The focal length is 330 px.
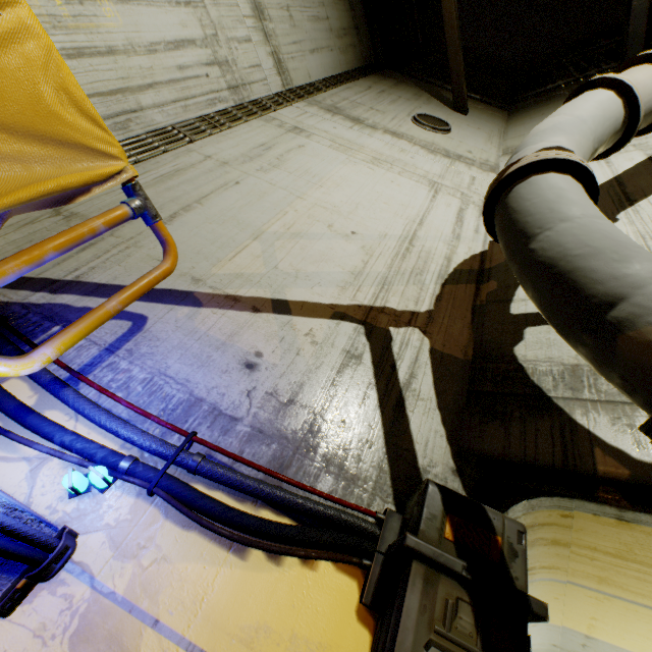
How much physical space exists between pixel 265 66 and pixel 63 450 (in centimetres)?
636

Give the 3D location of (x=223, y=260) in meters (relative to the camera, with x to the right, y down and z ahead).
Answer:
(-0.85, -0.54, 2.69)

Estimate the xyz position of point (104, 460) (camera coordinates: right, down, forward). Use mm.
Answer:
(-1022, 622, 1503)

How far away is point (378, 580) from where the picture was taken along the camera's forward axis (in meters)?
1.41

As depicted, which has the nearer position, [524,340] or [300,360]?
[300,360]

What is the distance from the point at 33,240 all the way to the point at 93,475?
1.98 metres

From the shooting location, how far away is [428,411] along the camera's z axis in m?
2.14

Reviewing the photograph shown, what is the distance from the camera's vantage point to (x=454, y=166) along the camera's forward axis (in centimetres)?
532

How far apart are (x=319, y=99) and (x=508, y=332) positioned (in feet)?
19.4

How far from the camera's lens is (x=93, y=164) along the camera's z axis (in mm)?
1601

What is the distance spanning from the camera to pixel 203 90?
174 inches

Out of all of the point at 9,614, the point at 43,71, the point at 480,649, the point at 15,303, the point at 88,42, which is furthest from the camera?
the point at 88,42

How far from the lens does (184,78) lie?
4.20 m

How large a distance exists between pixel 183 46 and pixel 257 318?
13.8 ft

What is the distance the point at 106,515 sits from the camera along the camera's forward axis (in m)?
1.44

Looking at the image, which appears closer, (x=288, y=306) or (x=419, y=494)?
(x=419, y=494)

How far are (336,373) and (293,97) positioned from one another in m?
5.72

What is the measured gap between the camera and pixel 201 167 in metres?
3.62

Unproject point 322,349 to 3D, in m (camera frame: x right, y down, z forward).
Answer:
(-0.03, 0.17, 2.29)

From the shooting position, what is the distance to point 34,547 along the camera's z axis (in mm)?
1286

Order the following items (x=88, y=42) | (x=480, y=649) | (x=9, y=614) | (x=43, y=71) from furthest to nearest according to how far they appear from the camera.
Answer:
(x=88, y=42)
(x=43, y=71)
(x=9, y=614)
(x=480, y=649)

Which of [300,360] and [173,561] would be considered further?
[300,360]

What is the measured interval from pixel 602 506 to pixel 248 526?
5.78 ft
